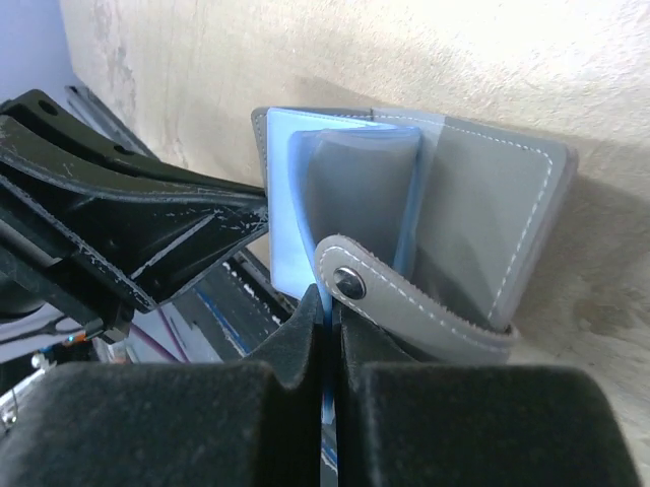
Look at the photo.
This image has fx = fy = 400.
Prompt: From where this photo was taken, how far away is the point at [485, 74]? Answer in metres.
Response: 0.127 m.

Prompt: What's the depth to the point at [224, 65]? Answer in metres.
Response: 0.243 m.

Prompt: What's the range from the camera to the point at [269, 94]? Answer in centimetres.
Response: 21.7 cm.

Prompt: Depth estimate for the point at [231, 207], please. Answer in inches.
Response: 7.5 in.

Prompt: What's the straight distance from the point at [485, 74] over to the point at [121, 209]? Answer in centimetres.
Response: 15.5 cm.

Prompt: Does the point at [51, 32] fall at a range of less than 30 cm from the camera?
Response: No.

